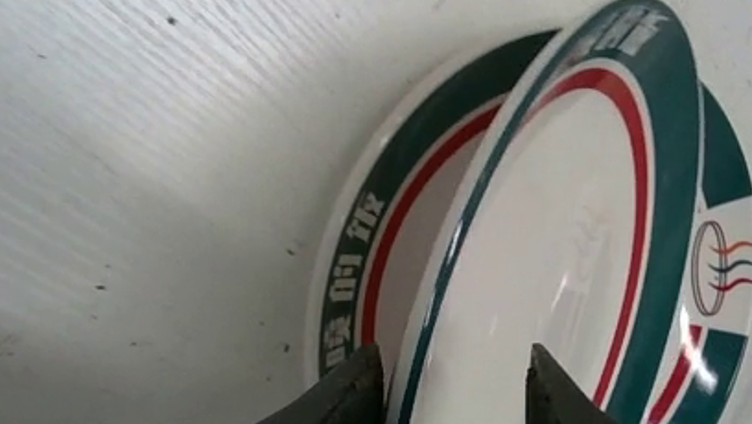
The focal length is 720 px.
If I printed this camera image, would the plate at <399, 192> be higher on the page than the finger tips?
yes
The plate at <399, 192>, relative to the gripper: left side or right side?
left
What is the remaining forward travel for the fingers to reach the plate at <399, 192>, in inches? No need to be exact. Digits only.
3
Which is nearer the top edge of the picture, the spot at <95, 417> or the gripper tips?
the gripper tips
